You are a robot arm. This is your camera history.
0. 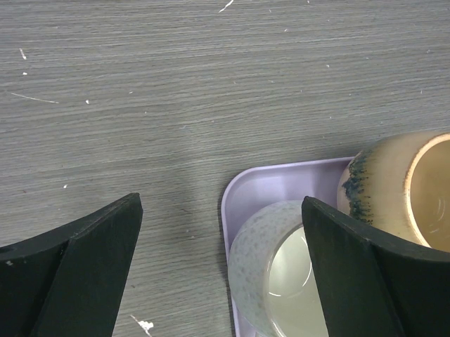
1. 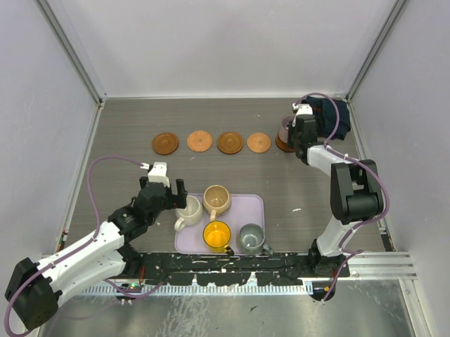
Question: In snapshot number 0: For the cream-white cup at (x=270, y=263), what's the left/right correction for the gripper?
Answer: Right 1.0 inches

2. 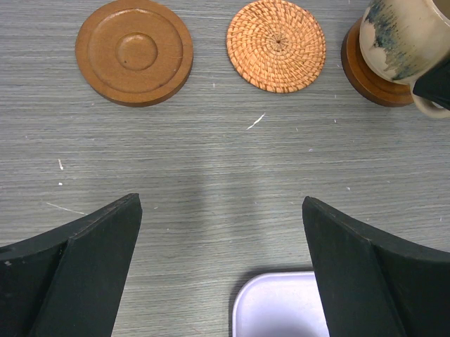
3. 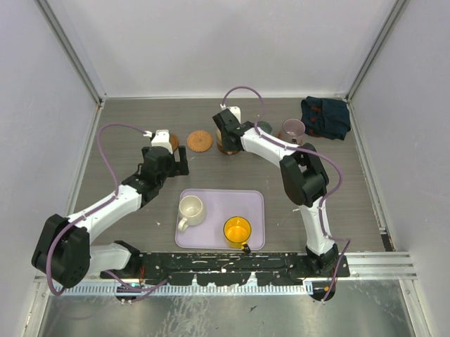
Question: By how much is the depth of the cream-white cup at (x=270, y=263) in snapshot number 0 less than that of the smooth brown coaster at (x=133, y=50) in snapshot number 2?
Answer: 4.7 inches

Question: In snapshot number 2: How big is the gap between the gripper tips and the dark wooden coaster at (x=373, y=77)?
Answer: 9.2 inches

